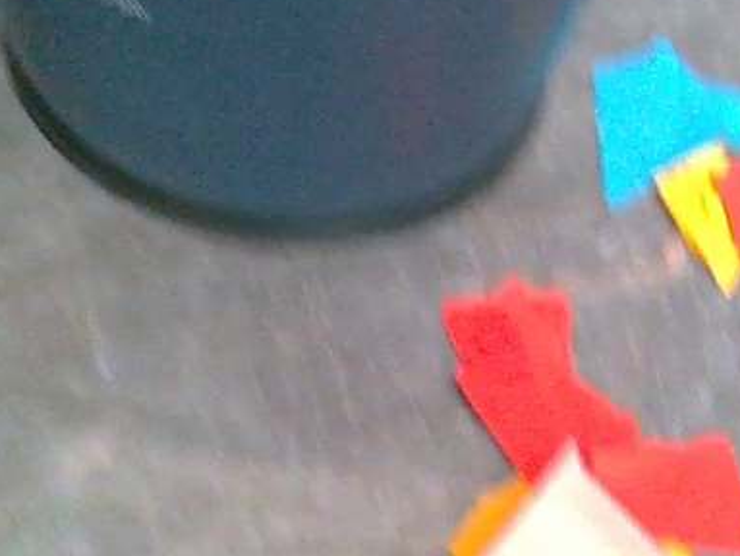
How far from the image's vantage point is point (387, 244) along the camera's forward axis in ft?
0.98

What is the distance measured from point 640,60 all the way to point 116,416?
0.29 metres

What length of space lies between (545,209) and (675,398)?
0.09 meters

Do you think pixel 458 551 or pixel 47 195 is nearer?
pixel 458 551

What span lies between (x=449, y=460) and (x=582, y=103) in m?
0.18

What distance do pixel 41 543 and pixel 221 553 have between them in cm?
5.3

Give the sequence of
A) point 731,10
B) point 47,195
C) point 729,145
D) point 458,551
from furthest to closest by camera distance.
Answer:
point 731,10
point 729,145
point 47,195
point 458,551

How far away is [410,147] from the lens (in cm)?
25.8

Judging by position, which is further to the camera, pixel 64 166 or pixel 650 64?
pixel 650 64

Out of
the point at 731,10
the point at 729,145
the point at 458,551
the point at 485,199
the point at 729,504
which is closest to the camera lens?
the point at 458,551

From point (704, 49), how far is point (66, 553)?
362 mm

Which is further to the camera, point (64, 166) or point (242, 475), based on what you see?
point (64, 166)

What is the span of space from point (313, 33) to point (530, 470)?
0.16 metres

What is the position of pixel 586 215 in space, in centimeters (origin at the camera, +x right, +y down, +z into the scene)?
(9.2, -2.6, 32.0)

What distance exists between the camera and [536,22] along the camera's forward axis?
0.780ft

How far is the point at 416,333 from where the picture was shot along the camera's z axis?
0.28 metres

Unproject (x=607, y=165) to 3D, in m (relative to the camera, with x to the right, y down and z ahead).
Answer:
(0.105, -0.050, 0.335)

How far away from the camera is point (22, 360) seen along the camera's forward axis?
256mm

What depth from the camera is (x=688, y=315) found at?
30.3cm

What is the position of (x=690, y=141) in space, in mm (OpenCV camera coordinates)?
(147, -62, 345)

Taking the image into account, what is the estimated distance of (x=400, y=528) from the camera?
0.805 ft

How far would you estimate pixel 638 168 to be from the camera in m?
0.34

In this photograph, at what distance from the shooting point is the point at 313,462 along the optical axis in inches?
9.95
